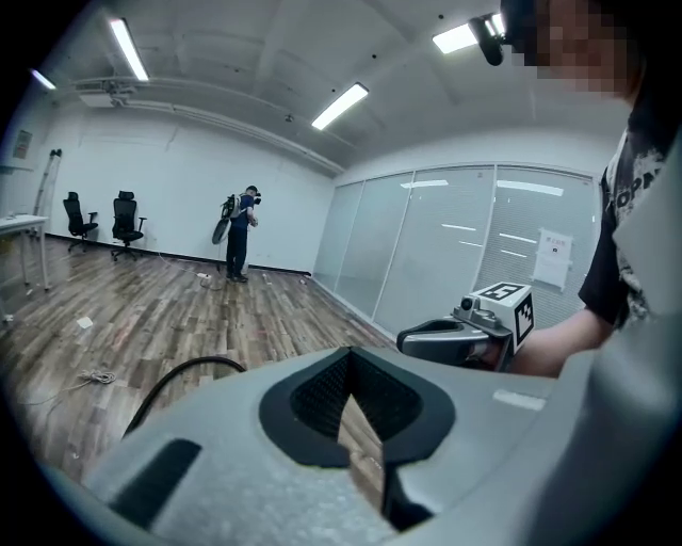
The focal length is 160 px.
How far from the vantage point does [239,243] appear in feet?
7.611

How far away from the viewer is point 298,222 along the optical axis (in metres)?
3.554

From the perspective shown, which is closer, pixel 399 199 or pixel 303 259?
pixel 399 199

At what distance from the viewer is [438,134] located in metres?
1.686

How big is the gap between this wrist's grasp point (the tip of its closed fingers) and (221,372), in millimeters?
1301

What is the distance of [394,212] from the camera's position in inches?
88.63

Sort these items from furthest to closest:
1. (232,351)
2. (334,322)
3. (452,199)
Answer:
(334,322) > (452,199) > (232,351)

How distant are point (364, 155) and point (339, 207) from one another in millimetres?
1241

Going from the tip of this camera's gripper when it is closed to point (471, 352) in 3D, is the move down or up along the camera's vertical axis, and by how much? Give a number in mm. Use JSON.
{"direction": "down", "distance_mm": 33}

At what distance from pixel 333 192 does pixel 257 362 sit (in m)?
3.791

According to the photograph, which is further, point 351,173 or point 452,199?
point 351,173

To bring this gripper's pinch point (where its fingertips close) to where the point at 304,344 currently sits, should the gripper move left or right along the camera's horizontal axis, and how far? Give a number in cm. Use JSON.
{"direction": "left", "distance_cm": 42.2}

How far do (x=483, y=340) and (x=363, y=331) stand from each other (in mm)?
2099

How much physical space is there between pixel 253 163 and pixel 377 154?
248.9 cm

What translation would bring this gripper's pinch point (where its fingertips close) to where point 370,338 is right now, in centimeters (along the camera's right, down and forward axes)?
(29.5, 80.1, 184.5)

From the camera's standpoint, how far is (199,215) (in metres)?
2.378

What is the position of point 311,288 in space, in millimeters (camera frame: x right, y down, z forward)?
(-706, 347, 3235)

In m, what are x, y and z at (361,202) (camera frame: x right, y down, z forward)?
(0.285, -1.291, 2.860)

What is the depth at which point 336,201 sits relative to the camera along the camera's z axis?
3.570 metres

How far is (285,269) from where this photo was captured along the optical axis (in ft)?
12.141

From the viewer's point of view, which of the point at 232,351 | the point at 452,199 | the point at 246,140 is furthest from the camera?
the point at 246,140

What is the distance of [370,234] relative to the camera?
8.529 ft

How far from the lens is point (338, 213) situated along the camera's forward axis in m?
3.434

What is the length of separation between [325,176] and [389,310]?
3.390 m

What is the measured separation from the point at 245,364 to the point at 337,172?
3.957 metres

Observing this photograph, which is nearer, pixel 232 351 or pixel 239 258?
pixel 232 351

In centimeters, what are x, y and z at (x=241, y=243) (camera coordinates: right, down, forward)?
(-170.3, -45.1, 233.8)
